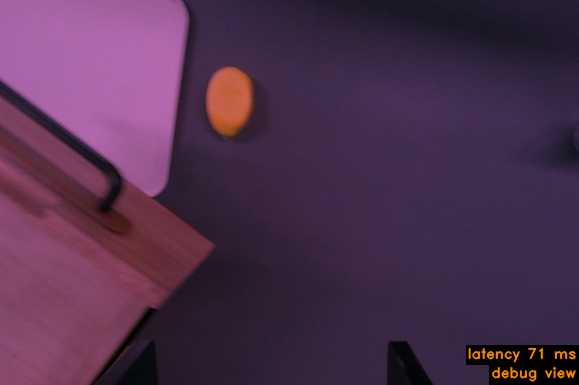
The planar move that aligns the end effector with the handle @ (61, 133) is 5.0 inches to the left and 3.6 inches up.
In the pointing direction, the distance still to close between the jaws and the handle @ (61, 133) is 3.5 inches.
